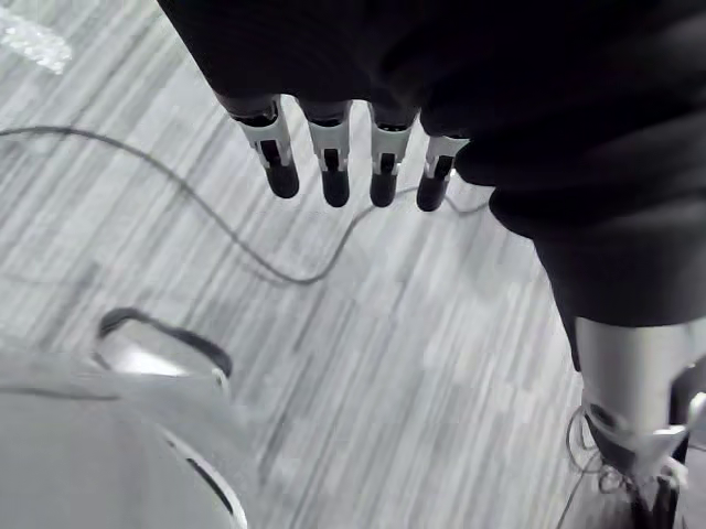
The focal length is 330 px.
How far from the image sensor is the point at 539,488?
0.988m

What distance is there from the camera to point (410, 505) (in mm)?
769

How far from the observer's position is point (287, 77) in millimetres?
79

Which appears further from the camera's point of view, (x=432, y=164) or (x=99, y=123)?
(x=99, y=123)

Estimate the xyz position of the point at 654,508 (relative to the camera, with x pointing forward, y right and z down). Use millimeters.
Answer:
(1135, 1006, 809)

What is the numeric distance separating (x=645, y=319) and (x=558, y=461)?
1.225 m

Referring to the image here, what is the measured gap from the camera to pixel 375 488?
2.375ft

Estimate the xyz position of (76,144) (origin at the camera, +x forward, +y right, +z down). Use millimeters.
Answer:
(489, -422, -191)

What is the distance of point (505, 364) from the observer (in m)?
0.914

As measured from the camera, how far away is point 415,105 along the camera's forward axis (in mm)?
74

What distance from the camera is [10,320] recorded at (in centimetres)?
45.2

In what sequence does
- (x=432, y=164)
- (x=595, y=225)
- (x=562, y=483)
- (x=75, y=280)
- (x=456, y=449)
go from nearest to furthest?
(x=595, y=225), (x=432, y=164), (x=75, y=280), (x=456, y=449), (x=562, y=483)

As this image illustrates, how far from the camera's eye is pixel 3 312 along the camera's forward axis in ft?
1.473

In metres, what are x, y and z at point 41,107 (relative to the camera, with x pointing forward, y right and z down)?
(0.469, -0.460, -0.239)

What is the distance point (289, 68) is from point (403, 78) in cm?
2.7

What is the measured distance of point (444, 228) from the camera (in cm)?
80.6

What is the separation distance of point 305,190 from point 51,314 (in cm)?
43.5

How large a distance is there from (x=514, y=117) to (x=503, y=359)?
3.148 ft

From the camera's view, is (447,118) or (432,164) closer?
(447,118)

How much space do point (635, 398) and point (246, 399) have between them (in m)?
0.600

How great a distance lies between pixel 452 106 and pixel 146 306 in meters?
0.592

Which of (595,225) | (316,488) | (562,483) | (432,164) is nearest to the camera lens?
(595,225)

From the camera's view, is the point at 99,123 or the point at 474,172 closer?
the point at 474,172
